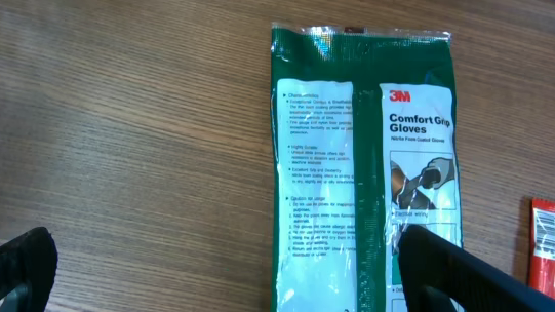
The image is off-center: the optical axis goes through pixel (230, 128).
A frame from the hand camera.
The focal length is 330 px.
From the spot where the gripper fingertips meet, where is the package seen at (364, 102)? I want three numbers in mm, along the camera axes x right, y down, z forward.
Answer: (94, -52, 135)
position of the red snack packet wrt camera, x right, y down, z forward, units mm?
Answer: (221, 65, 235)
